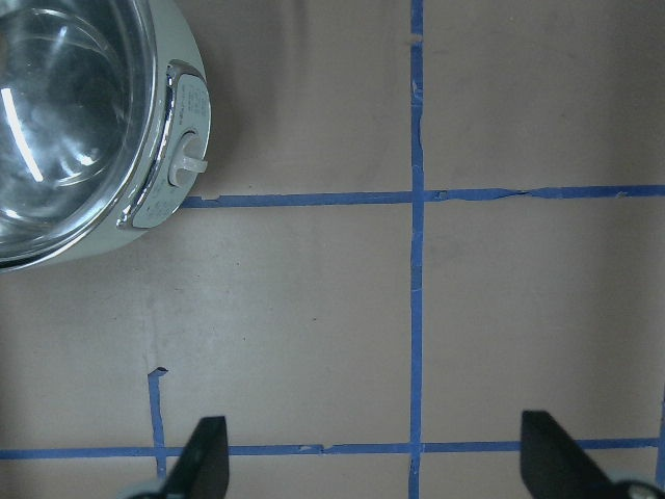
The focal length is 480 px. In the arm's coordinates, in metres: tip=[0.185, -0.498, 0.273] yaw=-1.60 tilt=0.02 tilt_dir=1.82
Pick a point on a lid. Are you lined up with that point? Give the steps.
Lid: pixel (77, 64)
Spot straight below the gripper: (356, 284)
Error right in the image ≈ -0.210 m
Error up in the image ≈ 0.181 m
Image right, in the arm's axes = (cos(yaw), sin(yaw)) = (cos(-1.60), sin(-1.60)) = (-0.029, -1.000)
Image up, in the arm's axes = (-sin(yaw), cos(yaw)) = (1.000, -0.029)
Move = error right × image right + error up × image up = -0.210 × (-0.029, -1.000) + 0.181 × (1.000, -0.029) = (0.187, 0.205) m
New position = tip + move = (0.185, -0.498) + (0.187, 0.205) = (0.372, -0.293) m
Length of the move = √(0.187² + 0.205²) = 0.277 m
Lined up (within 0.02 m)? 0.277 ≥ 0.02, so no
